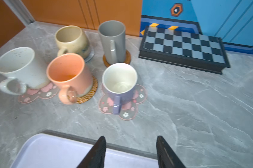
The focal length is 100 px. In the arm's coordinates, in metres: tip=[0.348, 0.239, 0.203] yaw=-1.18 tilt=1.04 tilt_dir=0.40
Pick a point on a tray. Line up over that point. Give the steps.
Tray: at (52, 153)
Going straight down, the gripper lands at: (132, 149)
Error right in the image ≈ -0.194 m
Error up in the image ≈ -0.011 m
Image right, in the arm's axes = (cos(yaw), sin(yaw)) = (cos(-1.18), sin(-1.18)) = (0.381, -0.925)
Image up, in the arm's axes = (-sin(yaw), cos(yaw)) = (0.925, 0.381)
Move = error right · image right + error up · image up = -0.194 · (0.381, -0.925) + (-0.011) · (0.925, 0.381) = (-0.084, 0.175) m
New position = tip + move = (0.348, 0.239) + (-0.084, 0.175) = (0.264, 0.414) m
Length of the move = √((-0.084)² + 0.175²) = 0.194 m
Lined up already (within 0.02 m)? 0.194 ≥ 0.02, so no
